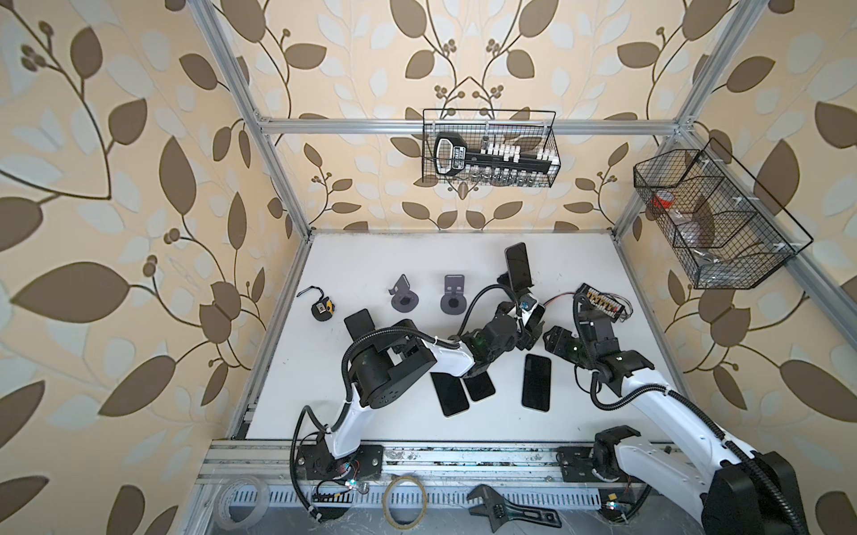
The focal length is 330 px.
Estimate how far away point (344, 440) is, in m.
0.605
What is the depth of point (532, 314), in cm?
78.8
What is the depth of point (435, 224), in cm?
124.9
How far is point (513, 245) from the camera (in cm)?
96.1
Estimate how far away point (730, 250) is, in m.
0.746
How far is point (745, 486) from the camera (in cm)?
39.3
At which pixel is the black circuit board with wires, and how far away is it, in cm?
(615, 304), 101.2 cm
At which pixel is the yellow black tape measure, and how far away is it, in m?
(326, 307), 0.988 m
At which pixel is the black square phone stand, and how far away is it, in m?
(359, 323), 0.881 m
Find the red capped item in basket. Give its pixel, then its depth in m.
(667, 199), 0.894 m
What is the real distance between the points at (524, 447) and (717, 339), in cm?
56.2
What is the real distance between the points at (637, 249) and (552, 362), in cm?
57.8
